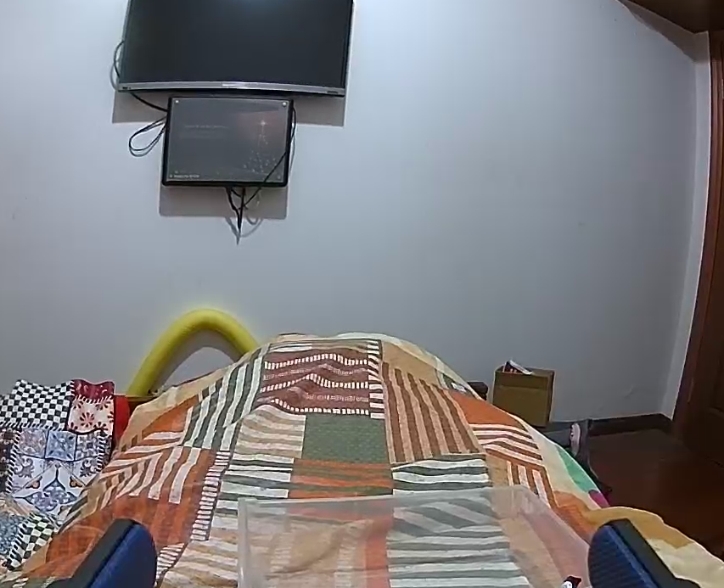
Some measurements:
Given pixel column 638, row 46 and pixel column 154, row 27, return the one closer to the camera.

pixel column 154, row 27

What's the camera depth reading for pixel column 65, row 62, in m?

1.43m

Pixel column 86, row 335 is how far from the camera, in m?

1.59m

